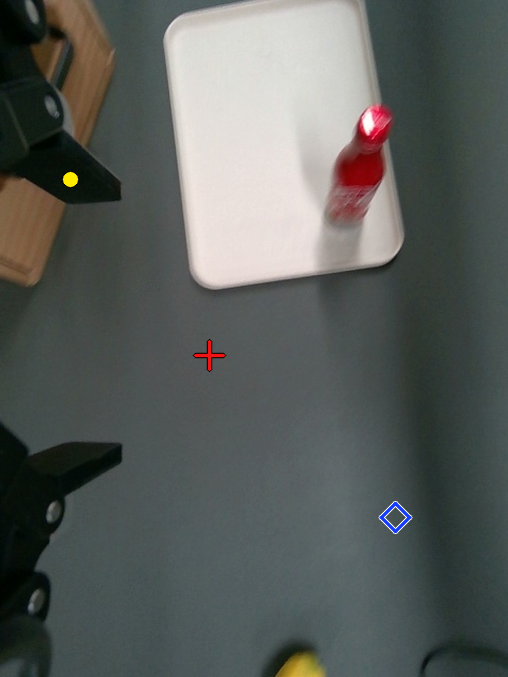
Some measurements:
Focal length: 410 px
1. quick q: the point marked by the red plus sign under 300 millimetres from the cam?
No
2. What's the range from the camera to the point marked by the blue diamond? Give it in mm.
492 millimetres or so.
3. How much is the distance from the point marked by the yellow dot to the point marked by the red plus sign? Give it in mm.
That's roughly 402 millimetres.
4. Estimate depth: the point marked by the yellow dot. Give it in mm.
It's 121 millimetres away.
